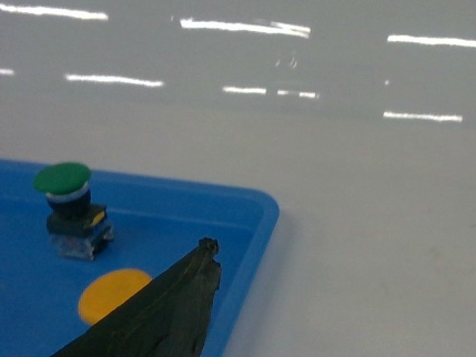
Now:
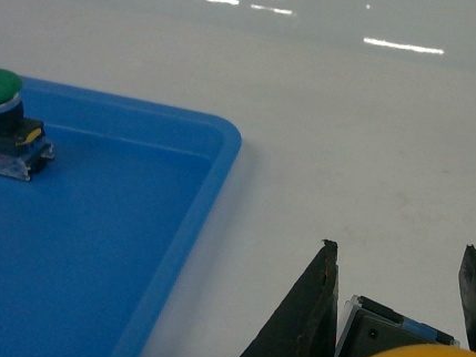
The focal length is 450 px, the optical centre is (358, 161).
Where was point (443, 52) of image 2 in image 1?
[460, 118]
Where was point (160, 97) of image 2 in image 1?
[203, 178]
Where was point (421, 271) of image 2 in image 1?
[459, 321]
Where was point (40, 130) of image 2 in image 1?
[103, 213]
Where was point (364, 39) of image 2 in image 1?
[385, 113]
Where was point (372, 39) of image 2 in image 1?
[392, 112]
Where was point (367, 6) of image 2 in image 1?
[386, 82]
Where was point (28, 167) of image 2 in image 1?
[92, 248]
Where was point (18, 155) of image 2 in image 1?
[85, 237]
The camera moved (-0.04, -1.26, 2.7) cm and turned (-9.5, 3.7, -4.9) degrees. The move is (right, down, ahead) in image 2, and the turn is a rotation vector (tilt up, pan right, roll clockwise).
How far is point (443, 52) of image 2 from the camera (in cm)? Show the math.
Match in image 1: (460, 118)
Lens distortion: small
Without the rotation = (460, 118) rotated by (9.5, -3.7, 4.9) degrees = (439, 50)
Shift in x = 439 - 443 = -4 px, too small to triangulate
Estimated depth ~ 59.7 cm
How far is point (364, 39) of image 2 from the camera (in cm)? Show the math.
Match in image 1: (385, 113)
Lens distortion: small
Without the rotation = (385, 113) rotated by (9.5, -3.7, 4.9) degrees = (364, 37)
Shift in y = 37 - 39 = -2 px, too small to triangulate
Estimated depth ~ 59.0 cm
